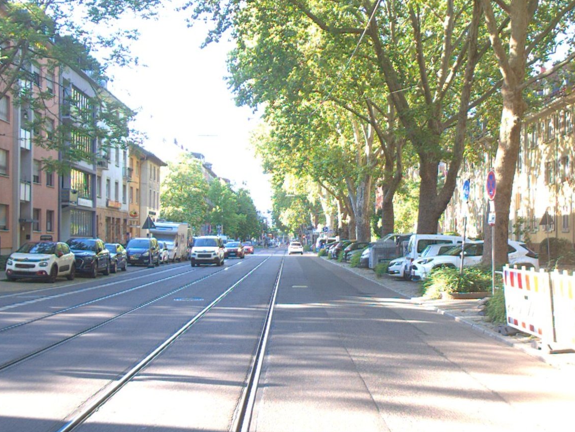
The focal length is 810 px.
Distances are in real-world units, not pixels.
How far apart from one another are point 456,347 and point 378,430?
5747 millimetres

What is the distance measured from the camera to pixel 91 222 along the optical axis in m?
65.7

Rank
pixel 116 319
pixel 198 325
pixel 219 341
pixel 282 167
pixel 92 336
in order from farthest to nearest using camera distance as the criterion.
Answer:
pixel 282 167 → pixel 116 319 → pixel 198 325 → pixel 92 336 → pixel 219 341

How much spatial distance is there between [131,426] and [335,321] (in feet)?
29.3

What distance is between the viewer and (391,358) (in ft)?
35.6

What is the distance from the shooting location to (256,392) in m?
8.30

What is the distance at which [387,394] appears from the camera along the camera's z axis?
8.15 meters

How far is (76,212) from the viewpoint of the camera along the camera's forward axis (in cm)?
6113

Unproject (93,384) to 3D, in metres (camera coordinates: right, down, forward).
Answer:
(-2.05, 1.71, 8.68)

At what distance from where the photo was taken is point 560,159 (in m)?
52.6

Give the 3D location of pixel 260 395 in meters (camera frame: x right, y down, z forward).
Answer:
(-0.27, 1.74, 8.22)

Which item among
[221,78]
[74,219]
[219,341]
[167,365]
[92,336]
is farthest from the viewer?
[74,219]

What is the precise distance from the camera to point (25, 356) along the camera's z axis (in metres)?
11.1

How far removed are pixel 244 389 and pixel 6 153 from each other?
40.9 m

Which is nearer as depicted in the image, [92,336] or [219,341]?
[219,341]

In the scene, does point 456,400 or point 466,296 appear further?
point 466,296

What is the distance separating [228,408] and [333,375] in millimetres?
1990

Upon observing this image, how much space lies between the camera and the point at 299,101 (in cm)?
4652

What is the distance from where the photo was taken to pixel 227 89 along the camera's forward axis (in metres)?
48.0

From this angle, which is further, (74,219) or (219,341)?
(74,219)

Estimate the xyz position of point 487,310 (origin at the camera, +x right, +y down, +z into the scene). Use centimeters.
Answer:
(403, 181, 1623)

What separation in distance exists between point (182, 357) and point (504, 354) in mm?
4566

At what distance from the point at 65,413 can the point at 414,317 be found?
10806 mm
